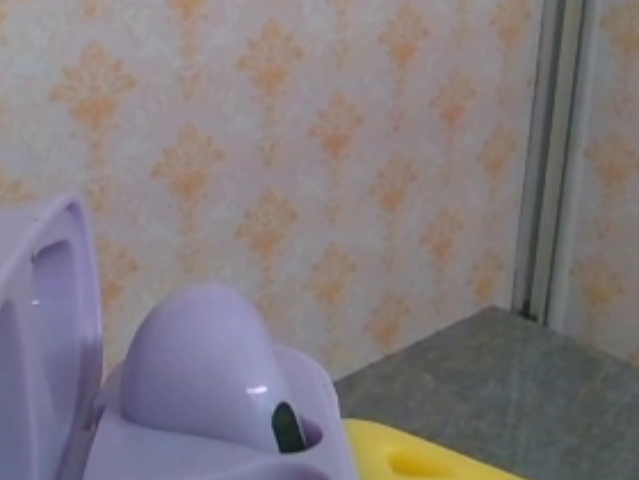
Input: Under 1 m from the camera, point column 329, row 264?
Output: yes
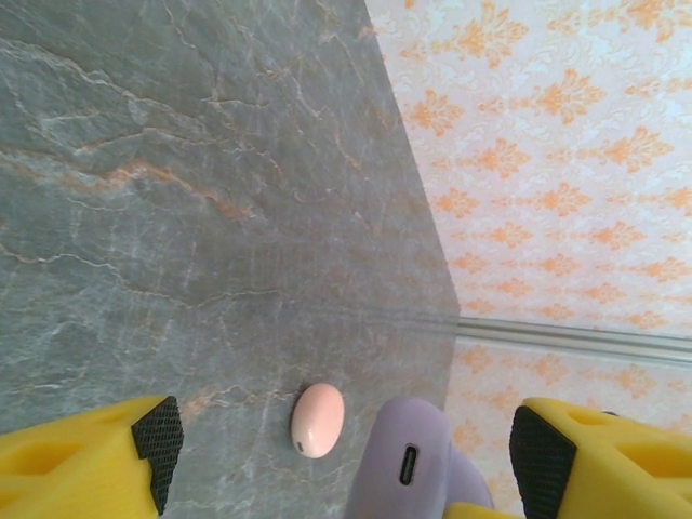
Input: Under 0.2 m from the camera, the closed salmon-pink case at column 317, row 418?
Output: no
